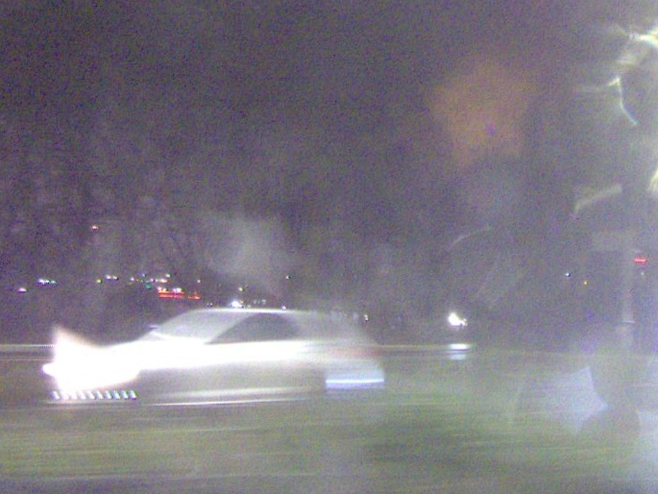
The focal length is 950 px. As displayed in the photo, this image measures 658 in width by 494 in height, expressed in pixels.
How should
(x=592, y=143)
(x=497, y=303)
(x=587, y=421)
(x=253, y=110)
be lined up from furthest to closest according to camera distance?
1. (x=497, y=303)
2. (x=592, y=143)
3. (x=253, y=110)
4. (x=587, y=421)

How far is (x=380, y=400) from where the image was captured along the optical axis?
417cm

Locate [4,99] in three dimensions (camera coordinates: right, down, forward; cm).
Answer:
(-814, -353, 2511)

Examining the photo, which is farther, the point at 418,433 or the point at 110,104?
the point at 110,104

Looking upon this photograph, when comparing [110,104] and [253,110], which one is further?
[110,104]

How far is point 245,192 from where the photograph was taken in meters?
20.4

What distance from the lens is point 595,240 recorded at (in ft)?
74.1

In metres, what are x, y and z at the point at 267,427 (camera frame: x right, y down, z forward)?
(-0.26, 0.74, 4.03)

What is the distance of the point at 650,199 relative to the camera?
25.1 metres

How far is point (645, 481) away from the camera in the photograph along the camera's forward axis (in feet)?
14.8

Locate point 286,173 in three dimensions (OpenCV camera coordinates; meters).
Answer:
(-0.83, -1.46, 20.15)

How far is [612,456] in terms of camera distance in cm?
433

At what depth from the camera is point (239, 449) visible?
3635 millimetres

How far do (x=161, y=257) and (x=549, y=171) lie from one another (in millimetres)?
13131

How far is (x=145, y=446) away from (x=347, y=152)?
17.2 metres

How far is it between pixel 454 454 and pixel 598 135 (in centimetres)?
2346

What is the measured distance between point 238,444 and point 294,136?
17.2m

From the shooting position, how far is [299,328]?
12672 millimetres

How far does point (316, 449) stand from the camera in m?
3.76

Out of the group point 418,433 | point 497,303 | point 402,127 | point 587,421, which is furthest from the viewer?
point 497,303

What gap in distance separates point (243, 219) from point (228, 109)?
125 inches

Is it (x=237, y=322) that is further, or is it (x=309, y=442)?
(x=237, y=322)

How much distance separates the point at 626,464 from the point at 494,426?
779 mm
